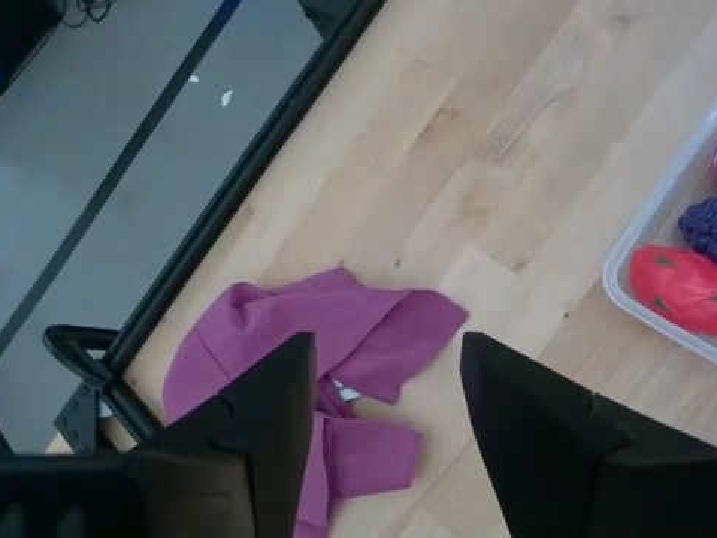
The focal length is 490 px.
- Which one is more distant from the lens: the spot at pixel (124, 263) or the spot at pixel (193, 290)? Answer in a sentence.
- Of the spot at pixel (124, 263) and the spot at pixel (193, 290), the one with the larger depth is the spot at pixel (124, 263).
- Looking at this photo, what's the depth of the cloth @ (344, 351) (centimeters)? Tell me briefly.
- From the lens, the cloth @ (344, 351) is about 39.0 centimetres away.
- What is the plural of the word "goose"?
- Geese
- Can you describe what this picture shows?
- Two black gripper fingers reach over a light wooden table with a crumpled purple cloth on it and, at the right edge, part of a pale plastic container holding a red item and a dark purple one.
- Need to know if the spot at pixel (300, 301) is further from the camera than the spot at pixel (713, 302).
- yes
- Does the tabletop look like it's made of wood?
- Yes, the tabletop has a light wood grain.
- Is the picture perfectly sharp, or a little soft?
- The picture is a little soft, with fine details slightly blurred.
